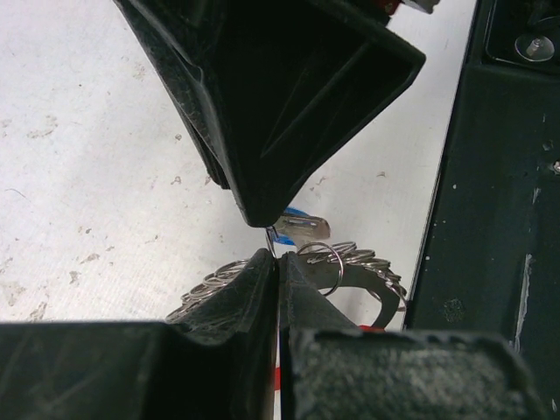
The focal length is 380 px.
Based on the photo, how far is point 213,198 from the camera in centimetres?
27.3

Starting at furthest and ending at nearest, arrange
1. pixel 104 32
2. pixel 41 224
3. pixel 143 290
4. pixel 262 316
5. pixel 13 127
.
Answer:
pixel 104 32
pixel 13 127
pixel 41 224
pixel 143 290
pixel 262 316

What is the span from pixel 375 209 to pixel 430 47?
0.156 metres

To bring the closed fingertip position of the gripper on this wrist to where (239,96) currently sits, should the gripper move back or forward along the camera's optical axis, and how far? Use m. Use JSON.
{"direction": "back", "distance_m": 0.047}

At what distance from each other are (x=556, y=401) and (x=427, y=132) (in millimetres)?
189

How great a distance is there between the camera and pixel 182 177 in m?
0.281

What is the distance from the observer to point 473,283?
0.777 ft

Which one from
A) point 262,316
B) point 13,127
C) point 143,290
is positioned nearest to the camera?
point 262,316

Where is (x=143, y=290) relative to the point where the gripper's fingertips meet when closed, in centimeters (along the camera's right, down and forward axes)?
(-8.9, 3.5, 10.1)

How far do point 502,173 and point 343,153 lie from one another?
114mm

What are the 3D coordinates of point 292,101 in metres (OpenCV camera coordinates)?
(0.004, -0.032, 0.111)

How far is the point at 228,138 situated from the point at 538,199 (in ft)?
0.797

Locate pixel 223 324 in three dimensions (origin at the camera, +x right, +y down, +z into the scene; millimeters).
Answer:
(-11, 23, 77)

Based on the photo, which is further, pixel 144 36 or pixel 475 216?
pixel 475 216

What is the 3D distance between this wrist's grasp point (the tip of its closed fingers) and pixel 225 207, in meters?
0.127

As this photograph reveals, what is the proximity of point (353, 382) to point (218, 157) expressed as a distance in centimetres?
9.9

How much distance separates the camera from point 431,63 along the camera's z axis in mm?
306

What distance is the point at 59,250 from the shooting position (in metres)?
0.266

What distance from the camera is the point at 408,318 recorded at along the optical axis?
232 millimetres

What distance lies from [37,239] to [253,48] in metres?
0.248

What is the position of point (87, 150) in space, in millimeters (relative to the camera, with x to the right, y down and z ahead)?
(-148, -45, 295)

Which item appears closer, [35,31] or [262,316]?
[262,316]

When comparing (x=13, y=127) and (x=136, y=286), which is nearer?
(x=136, y=286)

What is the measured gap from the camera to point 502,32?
30.5 cm

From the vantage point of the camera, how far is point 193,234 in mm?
263

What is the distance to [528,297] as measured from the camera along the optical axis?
0.758ft

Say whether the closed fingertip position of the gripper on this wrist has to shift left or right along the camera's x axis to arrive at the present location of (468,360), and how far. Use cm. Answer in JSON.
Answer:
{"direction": "right", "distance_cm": 1.6}
